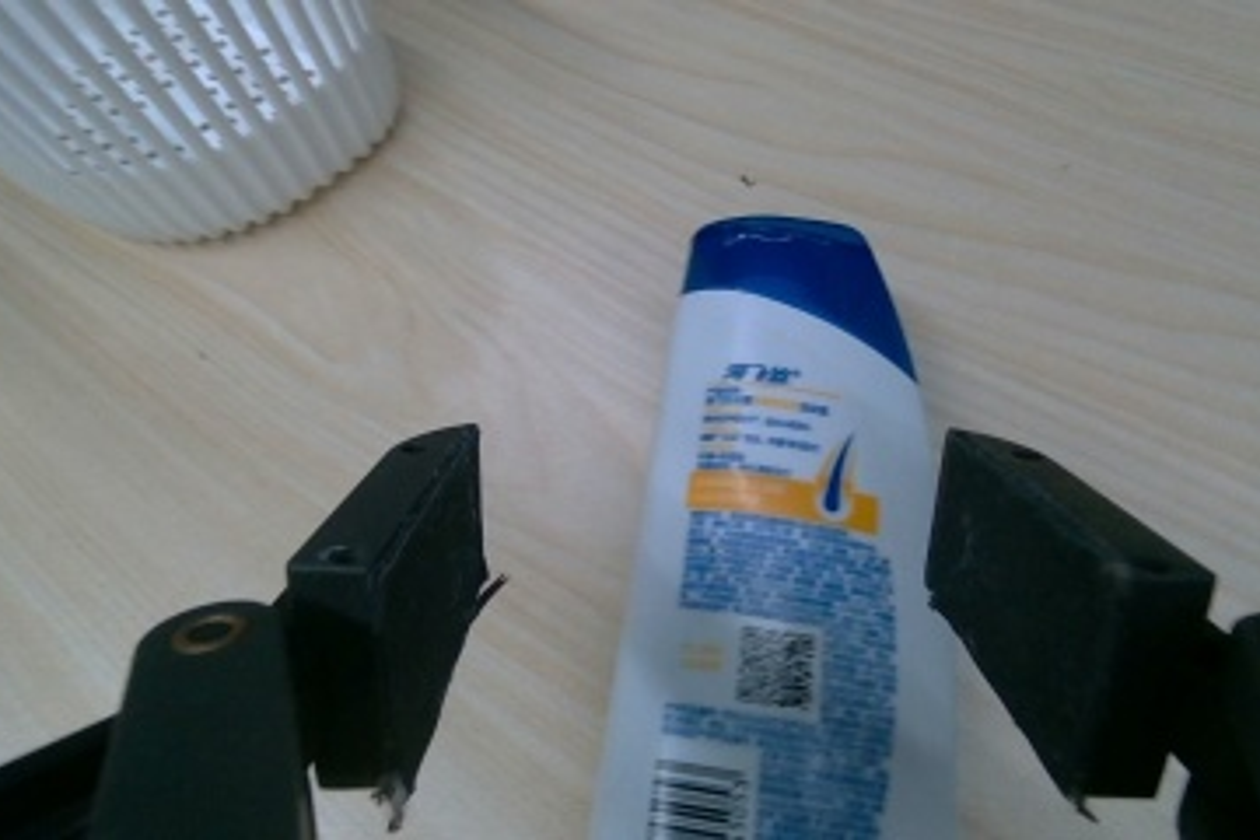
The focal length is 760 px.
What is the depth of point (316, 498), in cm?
18.8
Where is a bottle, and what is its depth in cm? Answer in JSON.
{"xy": [778, 715], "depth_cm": 12.2}
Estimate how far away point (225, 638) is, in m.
0.06
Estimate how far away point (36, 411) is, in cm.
21.0
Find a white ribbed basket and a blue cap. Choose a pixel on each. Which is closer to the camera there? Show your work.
White ribbed basket: at (173, 113), depth ≈ 18.9 cm
Blue cap: at (796, 260), depth ≈ 16.1 cm
Compare the depths: 16.1 < 18.9
Answer: blue cap
